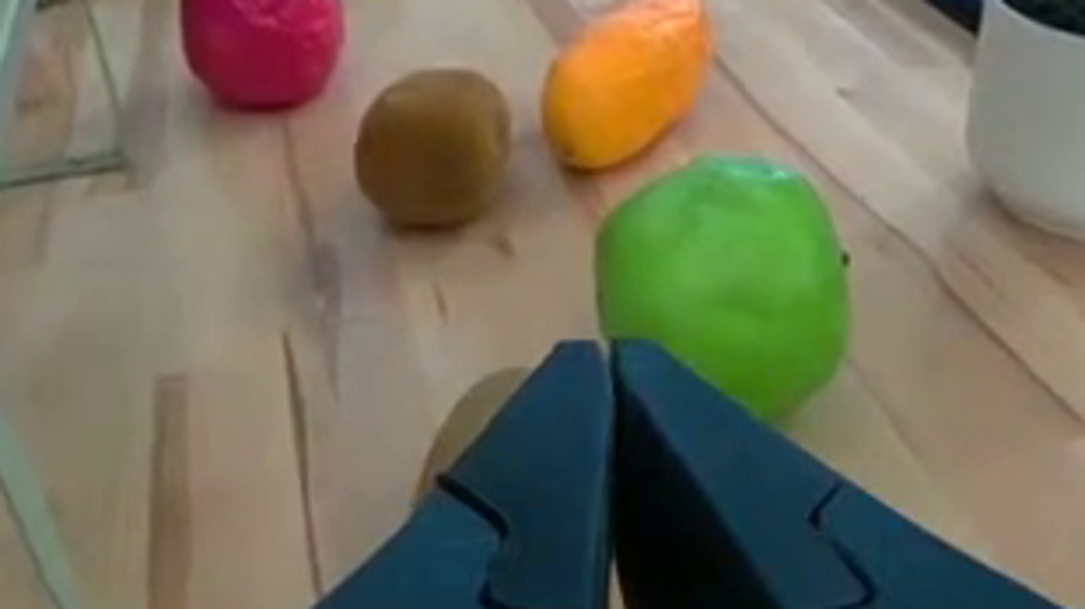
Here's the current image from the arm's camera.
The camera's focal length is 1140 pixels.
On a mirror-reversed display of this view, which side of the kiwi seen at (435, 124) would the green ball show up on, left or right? left
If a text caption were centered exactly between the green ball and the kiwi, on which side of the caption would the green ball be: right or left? right
